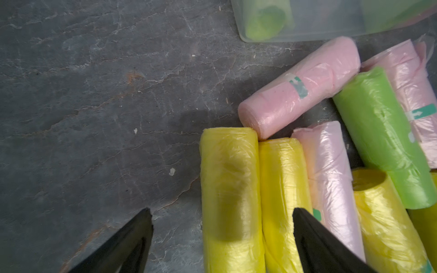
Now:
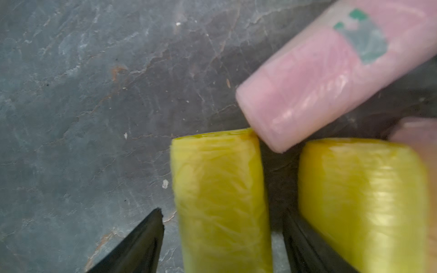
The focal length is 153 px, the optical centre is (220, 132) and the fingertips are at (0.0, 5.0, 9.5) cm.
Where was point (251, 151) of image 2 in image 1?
[255, 137]
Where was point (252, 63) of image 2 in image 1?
[242, 91]
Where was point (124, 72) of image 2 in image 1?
[141, 79]
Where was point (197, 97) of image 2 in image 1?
[205, 106]
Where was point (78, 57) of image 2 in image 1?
[88, 56]
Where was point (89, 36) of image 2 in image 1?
[106, 42]
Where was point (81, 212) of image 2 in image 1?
[62, 210]
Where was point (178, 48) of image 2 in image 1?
[192, 71]
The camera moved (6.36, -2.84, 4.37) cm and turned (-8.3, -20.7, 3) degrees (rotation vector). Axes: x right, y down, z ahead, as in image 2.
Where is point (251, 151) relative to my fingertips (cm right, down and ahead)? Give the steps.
Match in image 1: (255, 137)
Lens distortion: small
With the camera's turn undone = (255, 137) rotated by (8.3, 20.7, -3) degrees = (322, 110)
Disparity in x = 322 − 251 = 71 px
Pixels from centre = 322 − 220 = 102 px
Depth = (focal length × move right − pixels from centre × move ahead) / disparity = (153 × 6.36 − 102 × 4.37) / 71 = (973.08 − 445.74) / 71 = 527.34 / 71 = 7.4 cm
Right of the camera = (x − centre x) × depth / focal length = (251 − 220) × 7.4 / 153 = 1.5 cm
Down from the camera = (y − centre y) × depth / focal length = (151 − 132) × 7.4 / 153 = 0.9 cm
Offset = (right, down, depth) − fingertips = (1.5, 0.9, 7.4) − (0.0, 5.0, 9.5) = (1.5, -4.1, -2.1) cm
Between the fingers? no
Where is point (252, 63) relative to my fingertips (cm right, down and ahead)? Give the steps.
Match in image 1: (242, 91)
Lens distortion: small
With the camera's turn undone = (242, 91) rotated by (8.3, 20.7, -3) degrees = (304, 56)
Disparity in x = 304 − 252 = 52 px
Pixels from centre = 304 − 220 = 84 px
Depth = (focal length × move right − pixels from centre × move ahead) / disparity = (153 × 6.36 − 84 × 4.37) / 52 = (973.08 − 367.08) / 52 = 606 / 52 = 11.7 cm
Right of the camera ≈ 2.4 cm
Down from the camera ≈ -4.9 cm
Offset = (right, down, depth) − fingertips = (2.4, -4.9, 11.7) − (0.0, 5.0, 9.5) = (2.4, -9.9, 2.2) cm
Between the fingers? no
